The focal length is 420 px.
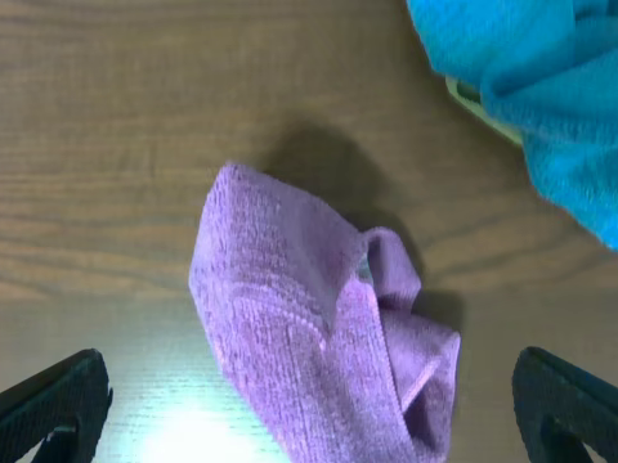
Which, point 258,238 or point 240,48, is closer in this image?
point 258,238

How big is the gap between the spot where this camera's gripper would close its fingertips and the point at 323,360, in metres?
0.13

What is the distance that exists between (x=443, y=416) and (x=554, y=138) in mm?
167

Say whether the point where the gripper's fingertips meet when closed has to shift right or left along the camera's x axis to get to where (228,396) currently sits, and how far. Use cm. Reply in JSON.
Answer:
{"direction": "left", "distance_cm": 5.2}

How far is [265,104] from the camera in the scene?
0.930ft

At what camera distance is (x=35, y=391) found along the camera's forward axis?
76mm

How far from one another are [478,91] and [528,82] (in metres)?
0.03

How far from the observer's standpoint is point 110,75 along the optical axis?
29.7 centimetres

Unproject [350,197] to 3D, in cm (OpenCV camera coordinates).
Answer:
(2.7, -2.2, 27.5)

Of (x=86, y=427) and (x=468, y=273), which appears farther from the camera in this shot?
(x=468, y=273)

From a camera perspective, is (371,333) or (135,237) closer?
(371,333)

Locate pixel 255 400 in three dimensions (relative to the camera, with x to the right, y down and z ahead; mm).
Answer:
(-28, 88, 217)

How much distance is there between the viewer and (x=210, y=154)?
0.938 ft

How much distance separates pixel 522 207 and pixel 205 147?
21.1 cm

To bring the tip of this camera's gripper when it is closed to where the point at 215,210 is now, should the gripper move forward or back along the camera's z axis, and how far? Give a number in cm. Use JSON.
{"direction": "forward", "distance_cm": 11.3}

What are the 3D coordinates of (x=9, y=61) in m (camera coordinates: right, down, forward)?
(-0.224, -0.128, 0.306)

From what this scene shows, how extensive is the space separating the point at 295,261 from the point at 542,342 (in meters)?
0.18

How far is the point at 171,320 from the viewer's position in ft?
0.93

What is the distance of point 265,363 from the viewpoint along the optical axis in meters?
0.21

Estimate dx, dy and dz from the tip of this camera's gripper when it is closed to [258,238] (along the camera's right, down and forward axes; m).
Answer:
(-0.021, -0.031, 0.088)

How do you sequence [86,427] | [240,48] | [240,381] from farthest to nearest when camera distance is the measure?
[240,48] → [240,381] → [86,427]

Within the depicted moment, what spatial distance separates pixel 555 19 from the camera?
0.21 meters

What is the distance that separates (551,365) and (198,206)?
0.799 ft

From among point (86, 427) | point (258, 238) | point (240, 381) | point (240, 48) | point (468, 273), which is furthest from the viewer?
point (240, 48)

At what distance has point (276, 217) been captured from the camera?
19.1cm

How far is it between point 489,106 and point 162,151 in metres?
0.21

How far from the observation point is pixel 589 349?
256mm
